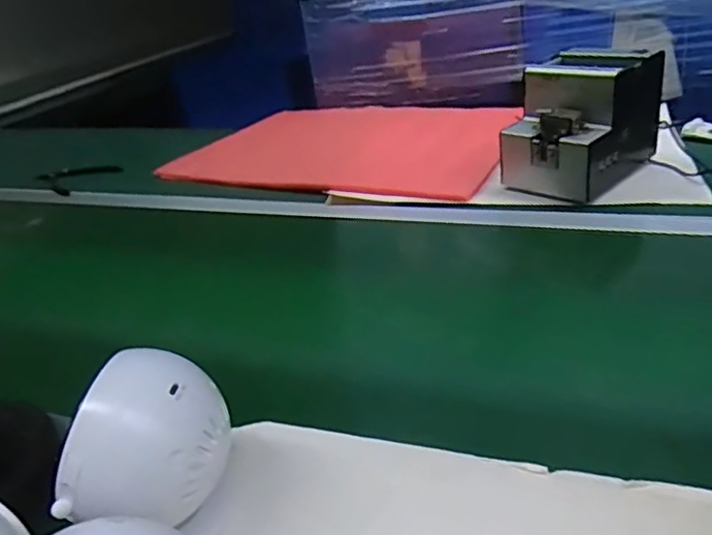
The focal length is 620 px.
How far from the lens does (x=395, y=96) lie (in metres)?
1.194

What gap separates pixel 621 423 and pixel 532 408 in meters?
0.188

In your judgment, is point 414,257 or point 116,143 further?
point 414,257

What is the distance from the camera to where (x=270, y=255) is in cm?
135.3

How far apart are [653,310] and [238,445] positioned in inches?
37.90

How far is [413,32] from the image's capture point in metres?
1.119

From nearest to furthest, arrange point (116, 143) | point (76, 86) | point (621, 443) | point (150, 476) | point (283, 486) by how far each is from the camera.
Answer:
point (150, 476)
point (283, 486)
point (116, 143)
point (621, 443)
point (76, 86)

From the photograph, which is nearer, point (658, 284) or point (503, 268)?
point (658, 284)

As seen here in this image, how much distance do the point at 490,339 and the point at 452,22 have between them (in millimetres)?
669

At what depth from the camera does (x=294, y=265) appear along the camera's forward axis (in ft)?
4.530

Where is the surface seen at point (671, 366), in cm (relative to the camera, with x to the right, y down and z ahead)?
(58.9, 18.4, 116.3)

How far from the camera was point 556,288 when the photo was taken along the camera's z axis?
1.272 meters

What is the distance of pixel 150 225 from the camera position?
119.7cm

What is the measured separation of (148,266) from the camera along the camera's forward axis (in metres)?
1.244

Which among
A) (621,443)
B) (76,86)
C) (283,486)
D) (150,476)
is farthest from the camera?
(76,86)

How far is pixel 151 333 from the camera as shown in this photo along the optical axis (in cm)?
129.7

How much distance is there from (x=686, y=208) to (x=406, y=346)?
79.4 cm

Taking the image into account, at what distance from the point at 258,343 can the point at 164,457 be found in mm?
1103

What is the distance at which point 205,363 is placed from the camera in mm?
1384

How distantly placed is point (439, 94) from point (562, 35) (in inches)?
9.27

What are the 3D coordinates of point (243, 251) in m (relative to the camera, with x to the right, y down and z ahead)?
(-0.241, -0.034, 1.327)

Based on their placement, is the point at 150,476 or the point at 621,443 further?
the point at 621,443

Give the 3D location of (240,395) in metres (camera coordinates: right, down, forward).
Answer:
(-0.270, 0.299, 1.460)
